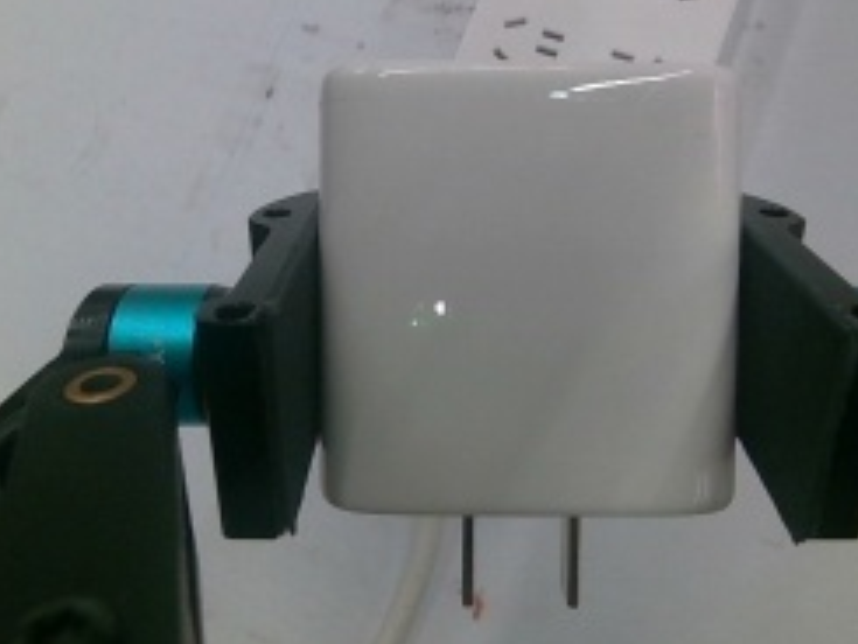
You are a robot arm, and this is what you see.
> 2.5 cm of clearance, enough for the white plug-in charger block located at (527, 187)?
no
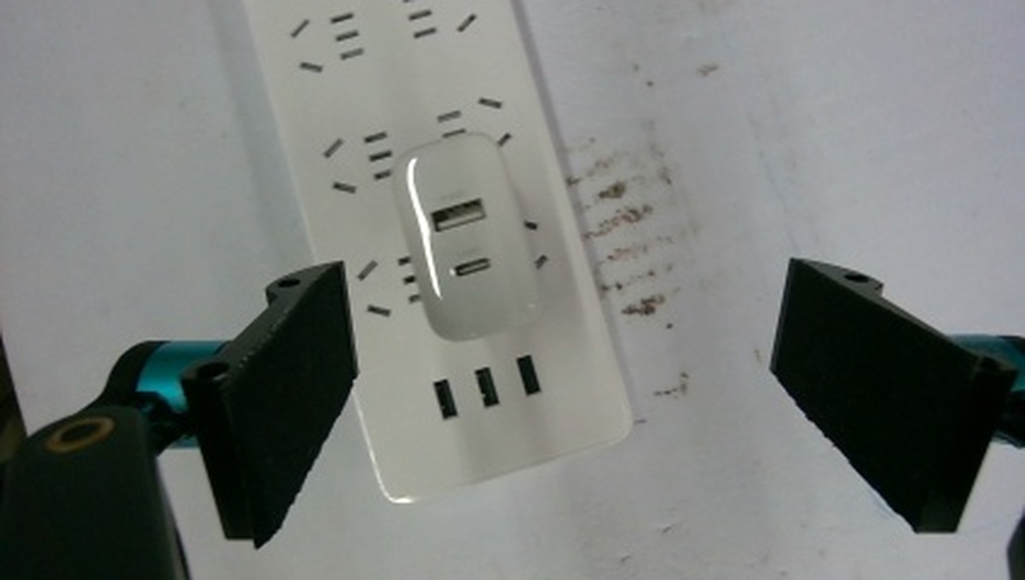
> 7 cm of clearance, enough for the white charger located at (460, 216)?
yes
